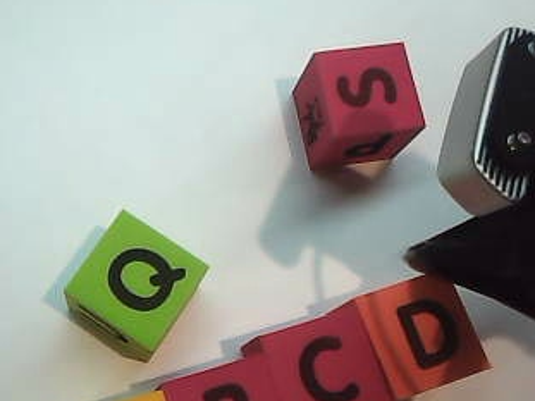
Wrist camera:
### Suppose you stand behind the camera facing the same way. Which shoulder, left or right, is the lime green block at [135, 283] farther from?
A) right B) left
A)

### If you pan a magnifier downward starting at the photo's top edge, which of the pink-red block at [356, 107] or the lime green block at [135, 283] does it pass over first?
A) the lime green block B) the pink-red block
B)

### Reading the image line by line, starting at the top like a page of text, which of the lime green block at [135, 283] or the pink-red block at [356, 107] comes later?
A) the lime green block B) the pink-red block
A)

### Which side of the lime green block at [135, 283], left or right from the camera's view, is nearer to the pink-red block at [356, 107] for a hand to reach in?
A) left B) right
B)

